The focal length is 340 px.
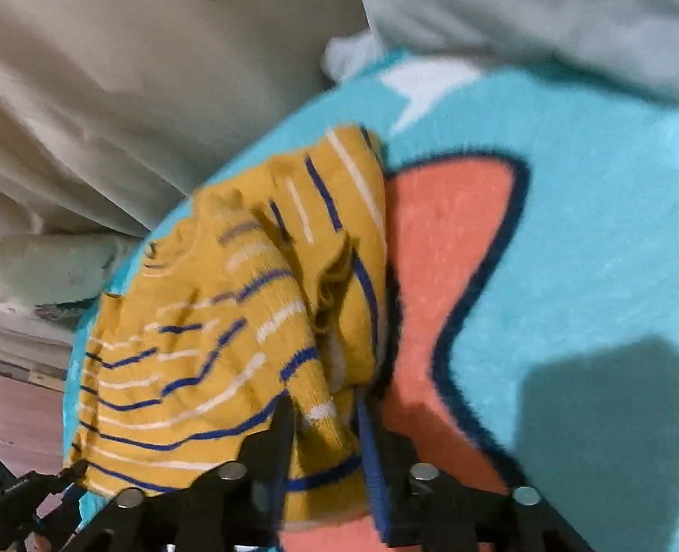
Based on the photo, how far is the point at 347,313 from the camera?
140 millimetres

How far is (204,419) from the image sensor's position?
0.174 meters

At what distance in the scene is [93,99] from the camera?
271 millimetres

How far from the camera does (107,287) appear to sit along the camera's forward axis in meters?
0.516

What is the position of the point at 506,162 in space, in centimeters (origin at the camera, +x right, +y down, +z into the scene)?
(8.2, -5.8, 14.7)

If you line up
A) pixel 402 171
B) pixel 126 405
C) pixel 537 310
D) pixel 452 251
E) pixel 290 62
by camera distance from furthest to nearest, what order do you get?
1. pixel 290 62
2. pixel 126 405
3. pixel 402 171
4. pixel 452 251
5. pixel 537 310

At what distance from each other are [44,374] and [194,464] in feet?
5.280

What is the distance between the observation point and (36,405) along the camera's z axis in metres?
1.216

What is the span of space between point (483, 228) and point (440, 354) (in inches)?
2.35

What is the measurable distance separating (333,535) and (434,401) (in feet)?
0.269

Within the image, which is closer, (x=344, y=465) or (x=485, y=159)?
(x=344, y=465)

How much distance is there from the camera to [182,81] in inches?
11.29

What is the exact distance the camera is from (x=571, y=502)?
8.0cm

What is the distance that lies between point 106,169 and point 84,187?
65 mm

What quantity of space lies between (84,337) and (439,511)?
0.724m

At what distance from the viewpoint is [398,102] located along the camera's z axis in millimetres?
217

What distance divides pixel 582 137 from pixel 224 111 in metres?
0.342

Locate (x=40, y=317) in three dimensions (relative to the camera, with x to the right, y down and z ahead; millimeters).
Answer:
(-620, 63, 507)

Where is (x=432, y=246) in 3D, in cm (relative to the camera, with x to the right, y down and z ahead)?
(4.5, -1.5, 16.0)

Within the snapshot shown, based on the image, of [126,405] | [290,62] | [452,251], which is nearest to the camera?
[452,251]

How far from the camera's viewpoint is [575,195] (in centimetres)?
11.9

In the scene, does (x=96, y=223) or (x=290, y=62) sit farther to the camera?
(x=96, y=223)

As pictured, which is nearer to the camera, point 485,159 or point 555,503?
point 555,503
